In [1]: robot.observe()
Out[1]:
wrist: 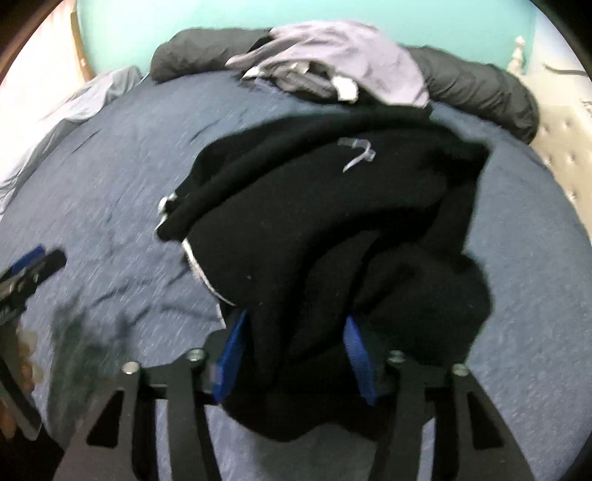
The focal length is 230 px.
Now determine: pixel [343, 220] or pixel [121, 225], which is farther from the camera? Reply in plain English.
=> That would be pixel [121, 225].
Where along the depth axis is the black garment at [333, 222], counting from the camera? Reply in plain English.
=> Somewhere near 4.0 inches.
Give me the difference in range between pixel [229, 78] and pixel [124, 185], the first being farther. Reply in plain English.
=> It's 12.9 inches deeper.
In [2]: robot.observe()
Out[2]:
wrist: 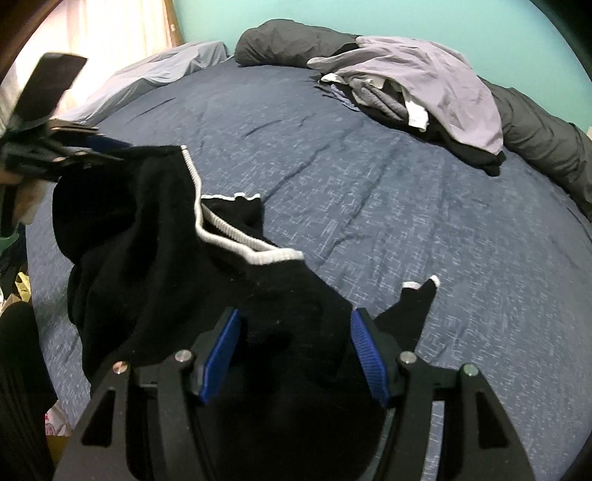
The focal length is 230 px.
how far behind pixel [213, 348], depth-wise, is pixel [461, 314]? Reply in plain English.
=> By about 5.4 inches.
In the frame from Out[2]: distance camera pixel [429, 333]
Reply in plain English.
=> 8.2 inches, roughly.
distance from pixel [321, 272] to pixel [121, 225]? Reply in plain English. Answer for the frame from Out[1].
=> Approximately 13.2 inches.
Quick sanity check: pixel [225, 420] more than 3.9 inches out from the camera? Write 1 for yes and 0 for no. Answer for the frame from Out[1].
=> 1
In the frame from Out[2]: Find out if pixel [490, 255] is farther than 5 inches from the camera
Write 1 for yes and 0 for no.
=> 1
